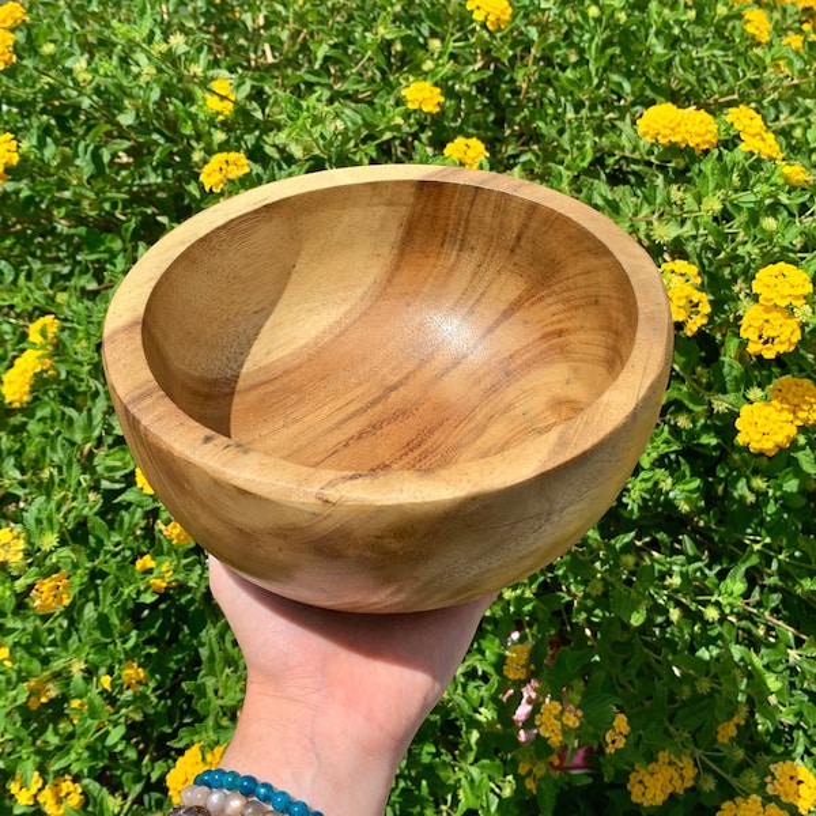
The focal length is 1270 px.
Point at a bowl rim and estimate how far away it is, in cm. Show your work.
Pixel: (384, 483)
Endpoints: (106, 369), (669, 348)
Size in pixels = sqrt((669 - 106)^2 + (369 - 348)^2) = 563 px
True size ≈ 22.6 cm
Distance = focal length * true size / size in pixels = 1270 * 22.6 / 563 = 51.0 cm
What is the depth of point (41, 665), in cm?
70.7
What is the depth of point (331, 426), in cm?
65.2
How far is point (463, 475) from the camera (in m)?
0.477
